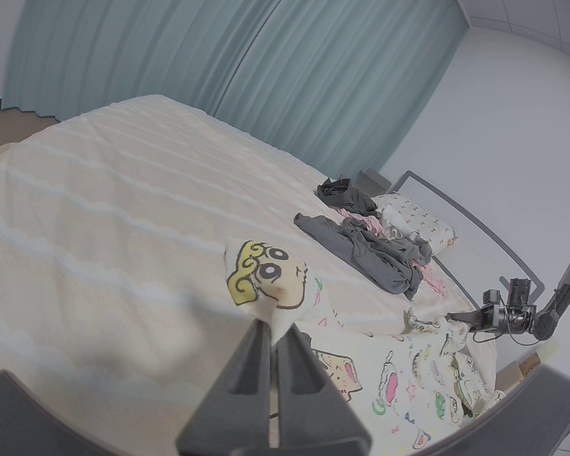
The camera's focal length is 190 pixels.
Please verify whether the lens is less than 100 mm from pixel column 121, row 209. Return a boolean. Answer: False
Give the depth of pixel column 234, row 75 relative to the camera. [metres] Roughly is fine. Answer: I'd say 0.96 m.
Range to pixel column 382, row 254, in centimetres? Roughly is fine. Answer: That's 46 cm.
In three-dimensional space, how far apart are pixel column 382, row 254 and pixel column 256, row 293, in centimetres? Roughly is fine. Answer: Roughly 46 cm in a straight line.
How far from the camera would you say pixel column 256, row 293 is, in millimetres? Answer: Maybe 75 mm.
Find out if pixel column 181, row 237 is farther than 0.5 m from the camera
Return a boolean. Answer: False
